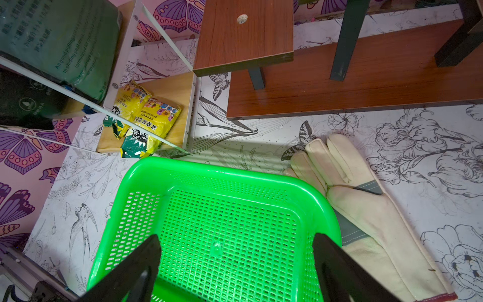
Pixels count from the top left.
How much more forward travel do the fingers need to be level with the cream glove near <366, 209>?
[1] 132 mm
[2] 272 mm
1

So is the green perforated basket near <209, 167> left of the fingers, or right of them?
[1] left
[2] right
1

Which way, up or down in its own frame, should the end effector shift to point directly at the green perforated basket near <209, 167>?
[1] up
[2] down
2

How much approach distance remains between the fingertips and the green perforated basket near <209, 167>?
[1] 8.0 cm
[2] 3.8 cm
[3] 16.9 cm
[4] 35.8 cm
3

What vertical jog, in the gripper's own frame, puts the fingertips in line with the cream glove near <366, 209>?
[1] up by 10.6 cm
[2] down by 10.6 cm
2

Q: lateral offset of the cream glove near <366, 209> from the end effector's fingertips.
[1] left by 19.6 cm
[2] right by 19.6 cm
2

